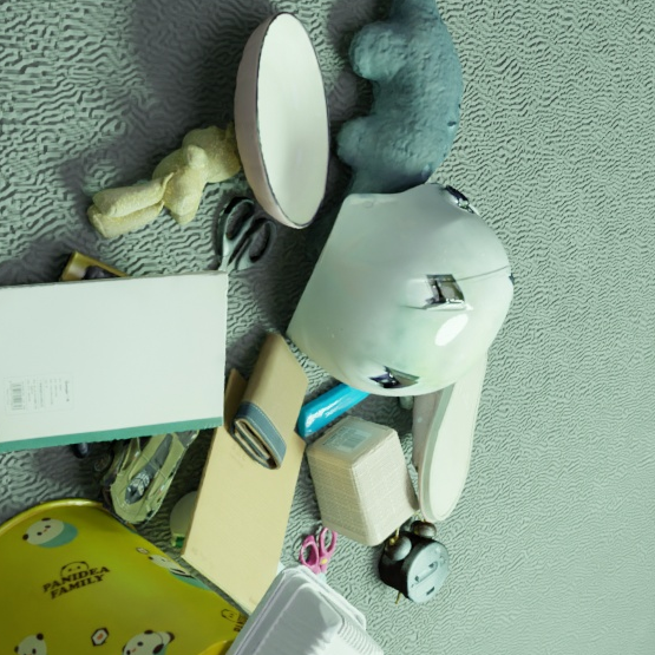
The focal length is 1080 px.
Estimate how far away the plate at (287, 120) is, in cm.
99.5
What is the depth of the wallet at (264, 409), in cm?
110.7
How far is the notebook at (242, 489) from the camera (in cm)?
109.5
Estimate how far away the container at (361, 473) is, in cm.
122.4
